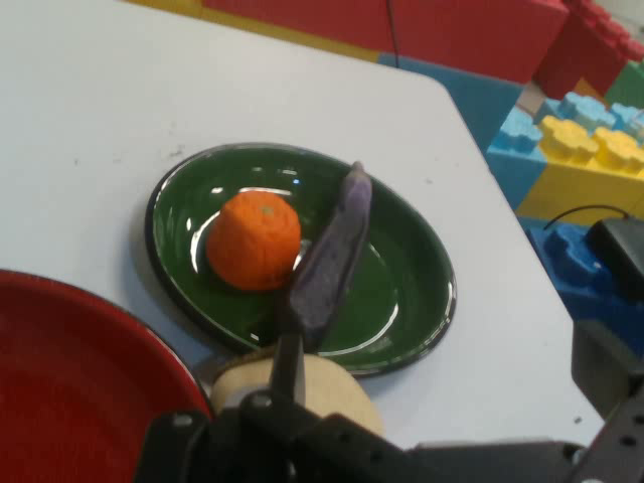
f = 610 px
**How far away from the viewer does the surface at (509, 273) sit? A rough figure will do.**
approximately 0.53 meters

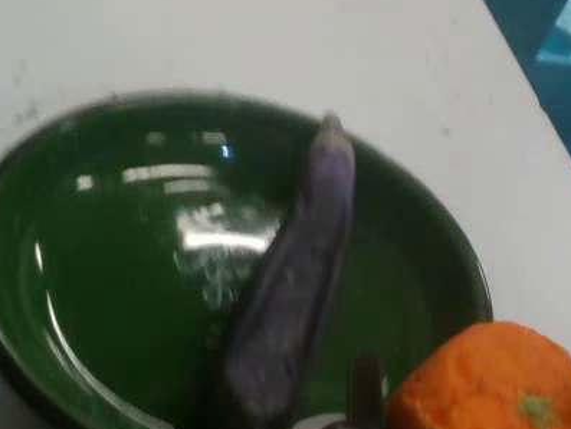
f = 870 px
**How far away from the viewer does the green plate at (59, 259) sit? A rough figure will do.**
approximately 0.38 meters

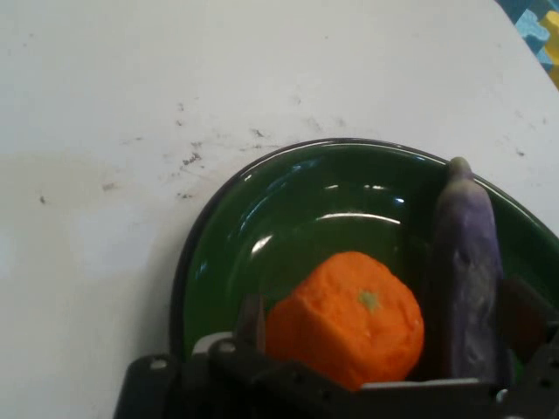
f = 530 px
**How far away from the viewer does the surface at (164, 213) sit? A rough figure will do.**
approximately 0.26 meters

